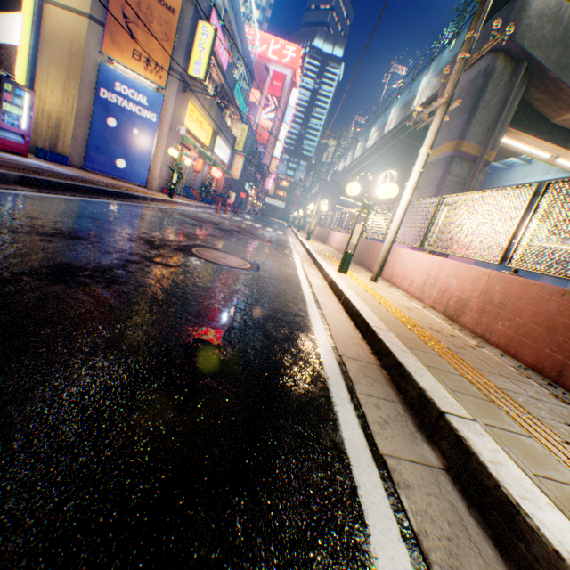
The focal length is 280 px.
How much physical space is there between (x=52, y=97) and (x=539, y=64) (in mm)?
17689

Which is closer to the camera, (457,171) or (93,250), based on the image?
(93,250)

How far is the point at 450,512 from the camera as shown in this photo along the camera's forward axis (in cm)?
124

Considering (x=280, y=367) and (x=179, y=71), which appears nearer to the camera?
(x=280, y=367)

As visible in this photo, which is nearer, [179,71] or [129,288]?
[129,288]

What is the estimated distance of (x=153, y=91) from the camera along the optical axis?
13.2 metres

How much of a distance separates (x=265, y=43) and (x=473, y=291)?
6977 cm

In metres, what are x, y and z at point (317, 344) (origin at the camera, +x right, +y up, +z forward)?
(0.30, -0.55, 2.63)

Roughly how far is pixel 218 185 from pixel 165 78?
49.9 feet

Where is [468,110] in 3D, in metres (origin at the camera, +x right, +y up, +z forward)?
(6.21, 5.91, 9.67)

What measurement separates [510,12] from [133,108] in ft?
47.4

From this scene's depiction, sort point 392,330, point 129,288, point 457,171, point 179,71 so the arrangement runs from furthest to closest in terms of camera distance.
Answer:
point 179,71 → point 457,171 → point 392,330 → point 129,288

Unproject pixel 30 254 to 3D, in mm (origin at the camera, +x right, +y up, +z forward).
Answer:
(-2250, 272, 2521)

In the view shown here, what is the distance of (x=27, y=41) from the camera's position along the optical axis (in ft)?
36.2

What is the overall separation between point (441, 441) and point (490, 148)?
38.1ft

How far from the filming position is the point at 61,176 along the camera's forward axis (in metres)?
7.38

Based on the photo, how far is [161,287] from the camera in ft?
9.07

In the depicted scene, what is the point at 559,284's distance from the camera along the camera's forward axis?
163 feet

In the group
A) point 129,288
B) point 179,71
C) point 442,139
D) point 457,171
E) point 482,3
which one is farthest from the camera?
point 179,71

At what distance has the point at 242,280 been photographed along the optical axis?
4.02 m

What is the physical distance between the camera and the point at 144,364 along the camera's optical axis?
157 cm

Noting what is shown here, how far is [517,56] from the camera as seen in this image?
8.95m

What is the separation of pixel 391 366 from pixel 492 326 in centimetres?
253
